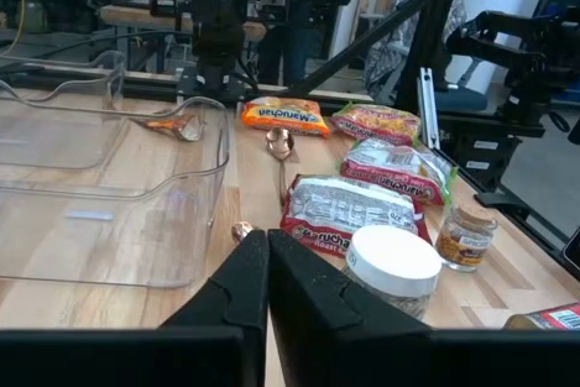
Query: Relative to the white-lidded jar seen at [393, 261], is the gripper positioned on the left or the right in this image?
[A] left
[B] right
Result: A
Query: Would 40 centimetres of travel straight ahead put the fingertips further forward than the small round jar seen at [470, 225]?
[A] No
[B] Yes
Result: B
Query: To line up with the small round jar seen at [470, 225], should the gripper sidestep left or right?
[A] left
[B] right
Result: B
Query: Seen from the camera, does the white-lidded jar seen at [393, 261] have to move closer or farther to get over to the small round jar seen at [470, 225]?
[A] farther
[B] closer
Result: A
